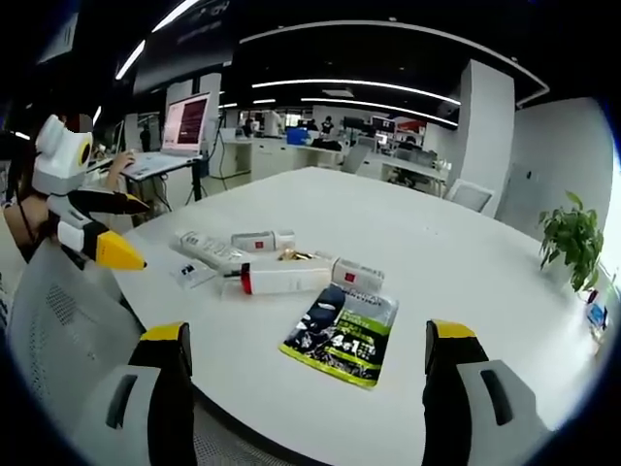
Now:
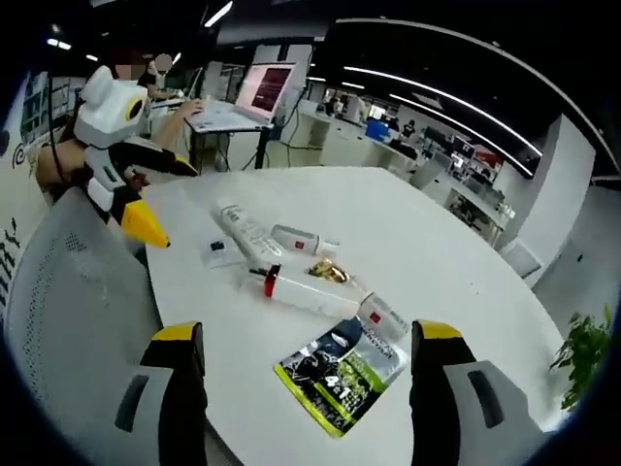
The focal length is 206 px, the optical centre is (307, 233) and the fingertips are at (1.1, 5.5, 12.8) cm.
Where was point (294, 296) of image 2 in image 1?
[271, 283]
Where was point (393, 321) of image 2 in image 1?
[367, 274]
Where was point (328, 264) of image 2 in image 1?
[290, 253]
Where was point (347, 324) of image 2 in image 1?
[328, 293]
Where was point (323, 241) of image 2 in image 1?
[279, 235]
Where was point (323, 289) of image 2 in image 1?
[293, 268]
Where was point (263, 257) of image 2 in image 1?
[232, 261]
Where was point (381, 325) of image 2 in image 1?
[359, 282]
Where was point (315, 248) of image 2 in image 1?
[274, 242]
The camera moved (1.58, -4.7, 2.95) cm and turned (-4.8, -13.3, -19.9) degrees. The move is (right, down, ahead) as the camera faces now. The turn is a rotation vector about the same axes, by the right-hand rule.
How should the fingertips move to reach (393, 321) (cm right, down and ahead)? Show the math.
Match in image 1: (367, 274)
Lens distortion: too large to triangulate
Depth by eye ≈ 25.7 cm
Right of the camera ≈ 12.4 cm
Down from the camera ≈ 12.7 cm
Offset = (right, down, depth) − fingertips = (12.4, 12.7, 25.7) − (1.1, 5.5, 12.8) = (11.3, 7.2, 12.9) cm
Between the fingers? no
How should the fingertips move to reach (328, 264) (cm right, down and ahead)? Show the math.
Match in image 1: (290, 253)
Lens distortion: small
Corrected for the turn = (290, 253) rotated by (4.8, 13.3, 19.9) degrees = (334, 237)
Shift in y = 237 − 264 = -27 px
Pixels from centre = 237 − 233 = 4 px
Depth = (focal length × move down − pixels from centre × move ahead) / shift = (206 × (-4.7) − 4 × 2.95) / (-27) = (-968.2 − 11.8) / (-27) = -980 / (-27) = 36.3 cm
Right of the camera ≈ 3.8 cm
Down from the camera ≈ 5.6 cm
Offset = (right, down, depth) − fingertips = (3.8, 5.6, 36.3) − (1.1, 5.5, 12.8) = (2.7, 0.1, 23.5) cm
Between the fingers? no
